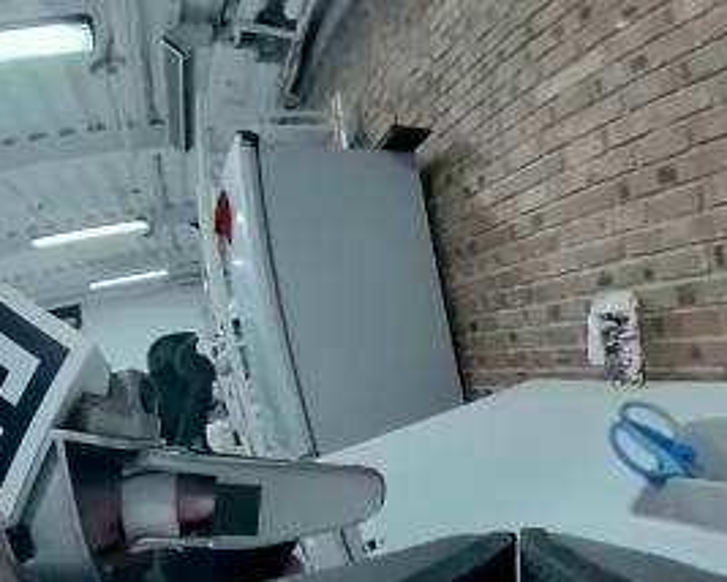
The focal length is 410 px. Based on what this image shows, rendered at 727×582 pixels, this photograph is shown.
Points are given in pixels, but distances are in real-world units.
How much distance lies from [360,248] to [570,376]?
661 millimetres

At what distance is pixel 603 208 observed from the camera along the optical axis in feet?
2.432

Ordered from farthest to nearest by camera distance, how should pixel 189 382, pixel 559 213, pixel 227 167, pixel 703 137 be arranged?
pixel 189 382, pixel 227 167, pixel 559 213, pixel 703 137

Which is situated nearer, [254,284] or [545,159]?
[545,159]

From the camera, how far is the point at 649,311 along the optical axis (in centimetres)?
66.1

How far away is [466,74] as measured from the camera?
3.627ft

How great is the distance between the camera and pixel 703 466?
234 mm

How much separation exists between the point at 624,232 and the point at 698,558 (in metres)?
0.685

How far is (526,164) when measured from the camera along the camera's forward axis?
934 mm

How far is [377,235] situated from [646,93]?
78.6 cm

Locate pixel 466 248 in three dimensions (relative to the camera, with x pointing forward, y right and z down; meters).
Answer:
(1.212, 0.302, -0.130)

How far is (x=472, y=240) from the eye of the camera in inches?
46.31

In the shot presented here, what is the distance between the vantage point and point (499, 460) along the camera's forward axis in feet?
1.754

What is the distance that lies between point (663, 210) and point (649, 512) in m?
0.617

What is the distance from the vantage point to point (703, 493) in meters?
0.199

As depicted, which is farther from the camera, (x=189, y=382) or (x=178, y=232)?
(x=178, y=232)

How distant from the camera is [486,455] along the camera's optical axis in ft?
1.871

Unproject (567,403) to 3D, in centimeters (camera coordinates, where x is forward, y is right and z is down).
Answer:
(68.5, 37.3, 21.4)

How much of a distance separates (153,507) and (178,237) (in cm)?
468.6

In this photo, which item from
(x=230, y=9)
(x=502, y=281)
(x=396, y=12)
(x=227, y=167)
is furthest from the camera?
(x=230, y=9)

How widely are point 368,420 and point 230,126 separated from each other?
4.284 feet

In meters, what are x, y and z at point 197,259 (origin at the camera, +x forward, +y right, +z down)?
(4.487, -1.730, -0.330)

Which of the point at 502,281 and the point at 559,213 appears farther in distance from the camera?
the point at 502,281
